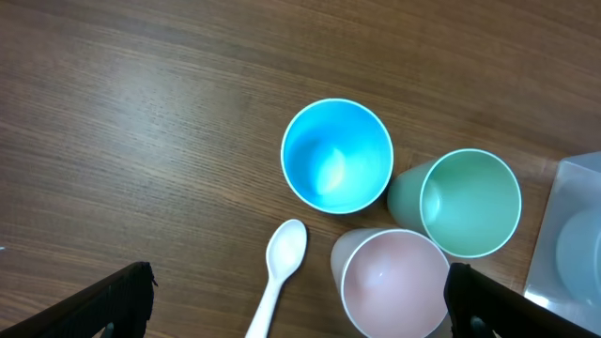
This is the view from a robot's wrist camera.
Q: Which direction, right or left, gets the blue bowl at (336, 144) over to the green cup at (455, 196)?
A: Right
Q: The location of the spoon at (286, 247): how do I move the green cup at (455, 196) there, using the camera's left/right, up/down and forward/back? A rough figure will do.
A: 15 cm left, 4 cm down, 1 cm back
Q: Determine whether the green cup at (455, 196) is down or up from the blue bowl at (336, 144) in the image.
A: Down
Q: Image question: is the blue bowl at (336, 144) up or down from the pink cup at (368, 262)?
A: Up
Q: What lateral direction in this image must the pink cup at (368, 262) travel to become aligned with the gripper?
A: Left
